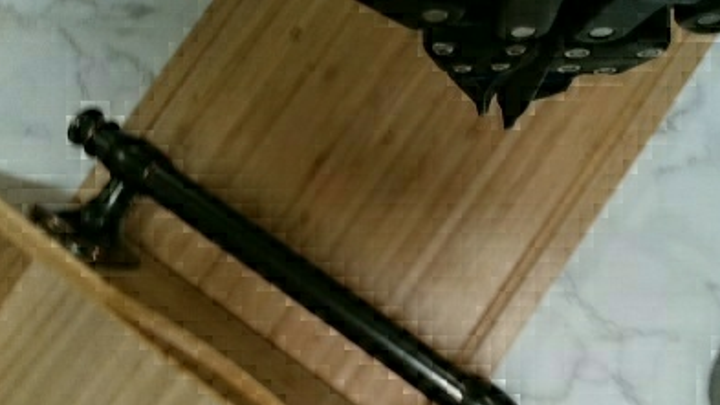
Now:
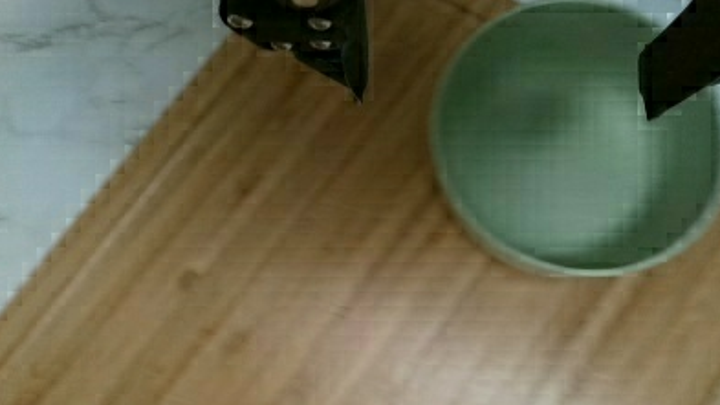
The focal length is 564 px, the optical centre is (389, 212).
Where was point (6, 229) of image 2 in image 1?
[161, 21]
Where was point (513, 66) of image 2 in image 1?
out of view
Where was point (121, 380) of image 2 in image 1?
[257, 103]
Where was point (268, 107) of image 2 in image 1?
out of view
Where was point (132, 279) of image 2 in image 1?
[258, 39]
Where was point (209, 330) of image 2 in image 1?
[314, 69]
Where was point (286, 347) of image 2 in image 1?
[367, 76]
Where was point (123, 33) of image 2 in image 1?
out of view
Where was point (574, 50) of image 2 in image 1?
out of view
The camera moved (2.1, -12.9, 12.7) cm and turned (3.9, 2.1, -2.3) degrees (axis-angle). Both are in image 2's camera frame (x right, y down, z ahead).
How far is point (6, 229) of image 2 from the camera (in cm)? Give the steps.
Match in image 1: (161, 21)
Lens distortion: small
Without the rotation = (161, 21) rotated by (-3.9, -2.1, 2.3) degrees = (149, 51)
Shift in y = 51 - 229 = -178 px
Pixels from centre = 51 - 212 = -161 px
Depth = (focal length * move down - pixels from centre * move ahead) / shift = (564 * (-12.9) - (-161) * 12.7) / (-178) = (-7275.6 - (-2044.7)) / (-178) = -5230.9 / (-178) = 29.4 cm
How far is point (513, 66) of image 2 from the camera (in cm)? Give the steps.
Match in image 1: out of view, so can't triangulate
Estimated depth ≈ 26.2 cm
